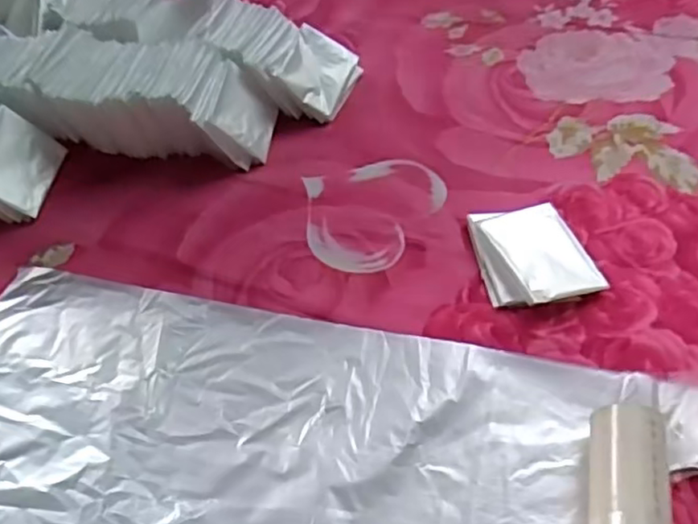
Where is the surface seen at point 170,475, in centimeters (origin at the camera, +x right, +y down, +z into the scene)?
(-10.9, 13.0, 36.4)

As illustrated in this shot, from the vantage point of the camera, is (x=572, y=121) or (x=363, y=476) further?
(x=572, y=121)

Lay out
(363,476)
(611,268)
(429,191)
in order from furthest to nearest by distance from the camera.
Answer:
(429,191), (611,268), (363,476)

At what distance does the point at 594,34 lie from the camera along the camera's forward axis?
2.114 ft

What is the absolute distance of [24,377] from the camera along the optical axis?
40.6cm

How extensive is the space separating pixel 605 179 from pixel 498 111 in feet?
0.381

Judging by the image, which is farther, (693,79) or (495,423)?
(693,79)

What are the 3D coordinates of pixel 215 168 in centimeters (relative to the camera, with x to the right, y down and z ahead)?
(-11.6, -7.9, 54.1)

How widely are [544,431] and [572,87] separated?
35.0cm

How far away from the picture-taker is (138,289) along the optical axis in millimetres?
455

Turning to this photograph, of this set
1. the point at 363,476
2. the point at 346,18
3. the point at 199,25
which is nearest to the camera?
the point at 363,476

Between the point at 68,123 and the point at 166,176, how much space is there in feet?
0.314

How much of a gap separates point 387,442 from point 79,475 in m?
0.188

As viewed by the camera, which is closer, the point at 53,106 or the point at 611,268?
the point at 611,268

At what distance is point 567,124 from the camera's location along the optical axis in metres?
0.560

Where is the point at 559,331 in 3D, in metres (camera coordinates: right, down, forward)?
(0.141, 0.048, 0.423)

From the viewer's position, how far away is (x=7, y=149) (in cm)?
50.6

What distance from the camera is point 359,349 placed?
41.8 centimetres

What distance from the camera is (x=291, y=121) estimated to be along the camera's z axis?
576 millimetres

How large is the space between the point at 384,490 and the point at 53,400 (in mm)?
224

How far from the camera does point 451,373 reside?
40.2 cm

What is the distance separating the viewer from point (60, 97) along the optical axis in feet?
1.693

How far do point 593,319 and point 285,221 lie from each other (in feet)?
0.784
